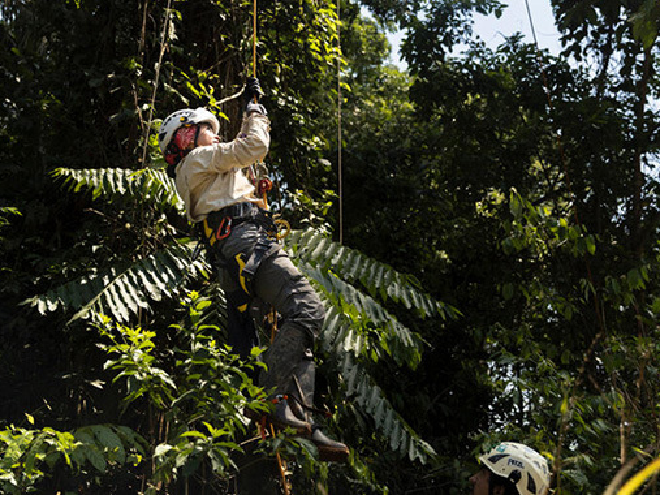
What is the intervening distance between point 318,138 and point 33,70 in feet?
9.36

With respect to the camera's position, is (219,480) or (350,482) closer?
(219,480)

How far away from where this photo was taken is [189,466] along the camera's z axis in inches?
174

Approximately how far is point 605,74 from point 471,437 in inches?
189

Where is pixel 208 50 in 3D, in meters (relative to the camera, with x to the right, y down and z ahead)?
(-1.09, -1.77, 7.91)

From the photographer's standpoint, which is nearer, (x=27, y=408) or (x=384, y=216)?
(x=27, y=408)

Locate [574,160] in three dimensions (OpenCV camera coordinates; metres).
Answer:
(2.67, -0.95, 9.54)

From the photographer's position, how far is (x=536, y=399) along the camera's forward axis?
6707mm

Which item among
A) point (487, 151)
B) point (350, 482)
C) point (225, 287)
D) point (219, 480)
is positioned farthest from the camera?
point (487, 151)

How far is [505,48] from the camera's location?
10384 mm

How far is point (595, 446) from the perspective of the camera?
6325 millimetres

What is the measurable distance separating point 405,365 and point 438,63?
366cm

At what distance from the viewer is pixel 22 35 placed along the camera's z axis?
8893mm

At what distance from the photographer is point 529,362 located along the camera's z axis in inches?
349

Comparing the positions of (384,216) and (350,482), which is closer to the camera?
(350,482)

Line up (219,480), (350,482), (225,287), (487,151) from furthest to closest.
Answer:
1. (487,151)
2. (350,482)
3. (219,480)
4. (225,287)

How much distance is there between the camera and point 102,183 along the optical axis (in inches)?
237

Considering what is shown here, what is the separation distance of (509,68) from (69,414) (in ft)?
21.2

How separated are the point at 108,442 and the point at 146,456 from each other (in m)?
2.35

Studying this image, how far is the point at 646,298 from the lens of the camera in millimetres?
9199

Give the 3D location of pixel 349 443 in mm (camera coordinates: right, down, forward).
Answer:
(186, 1863, 8357)

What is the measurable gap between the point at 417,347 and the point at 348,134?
5.30 meters

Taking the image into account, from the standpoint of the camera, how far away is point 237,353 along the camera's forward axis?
17.1 feet
